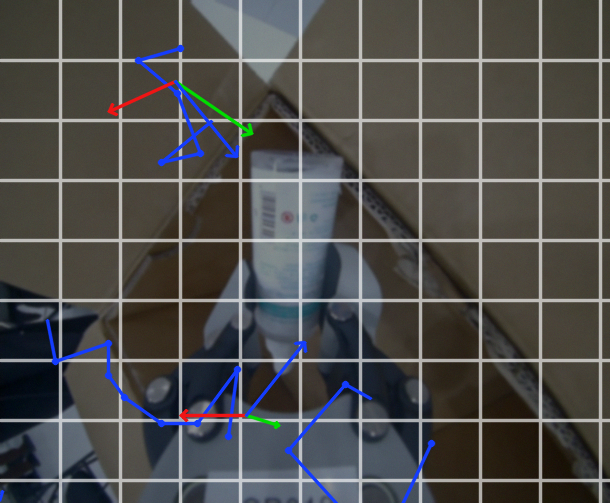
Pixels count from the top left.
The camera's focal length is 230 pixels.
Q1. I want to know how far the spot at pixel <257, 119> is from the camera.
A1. Its depth is about 13.0 centimetres.

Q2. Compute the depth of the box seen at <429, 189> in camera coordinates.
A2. Close to 9.0 centimetres.

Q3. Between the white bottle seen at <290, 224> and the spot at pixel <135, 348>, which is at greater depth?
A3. It's the spot at pixel <135, 348>.

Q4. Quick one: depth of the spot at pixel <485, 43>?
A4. Estimated at 7.3 centimetres.

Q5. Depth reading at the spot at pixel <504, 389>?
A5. Depth: 20.6 centimetres.

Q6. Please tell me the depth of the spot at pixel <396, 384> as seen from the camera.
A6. Maybe 7.4 centimetres.

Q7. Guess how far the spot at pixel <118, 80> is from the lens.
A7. It's roughly 10.7 centimetres from the lens.

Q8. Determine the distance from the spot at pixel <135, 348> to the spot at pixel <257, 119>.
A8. It's about 21.2 centimetres.

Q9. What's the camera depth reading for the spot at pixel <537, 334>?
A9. 7.9 centimetres from the camera.

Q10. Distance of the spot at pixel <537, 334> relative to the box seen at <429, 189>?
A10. Looks like 6.7 centimetres.

